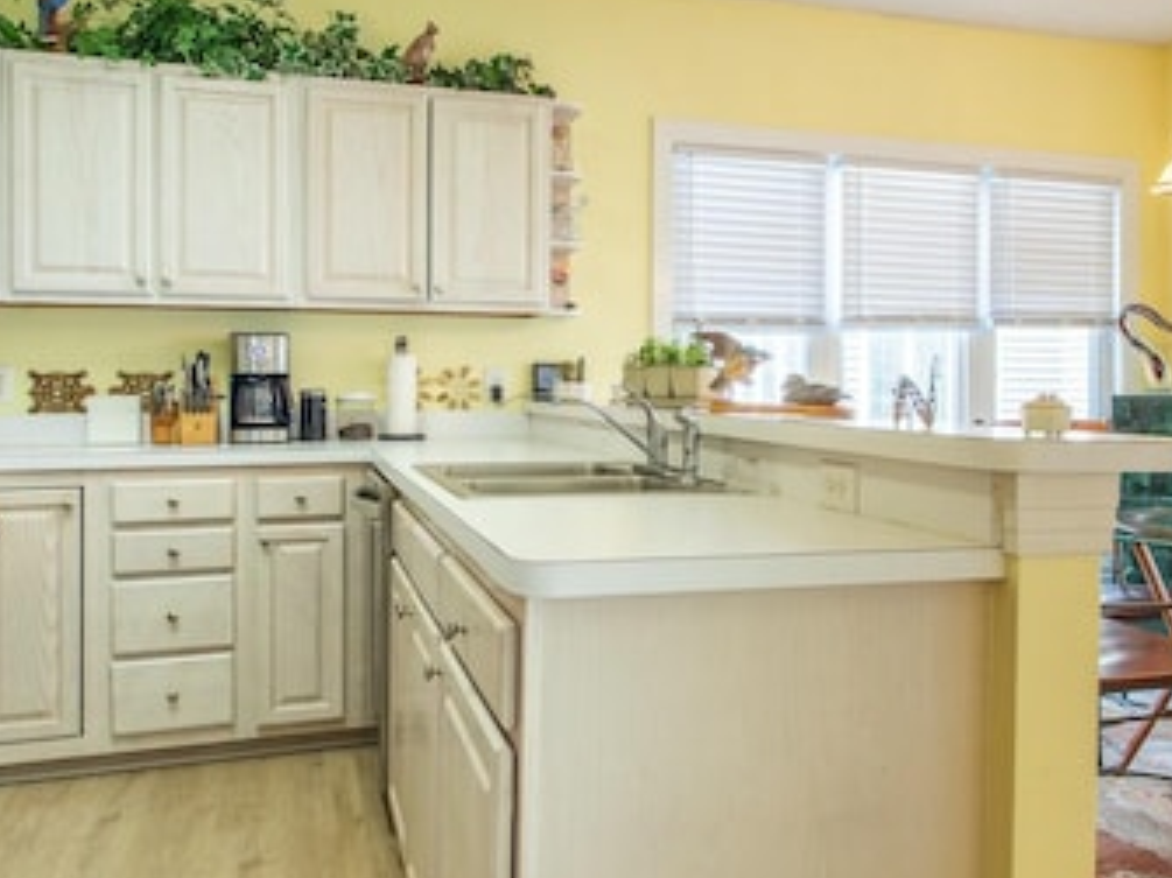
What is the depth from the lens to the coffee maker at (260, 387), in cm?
370.3
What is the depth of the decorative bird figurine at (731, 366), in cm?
294.7
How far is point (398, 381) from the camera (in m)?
3.840
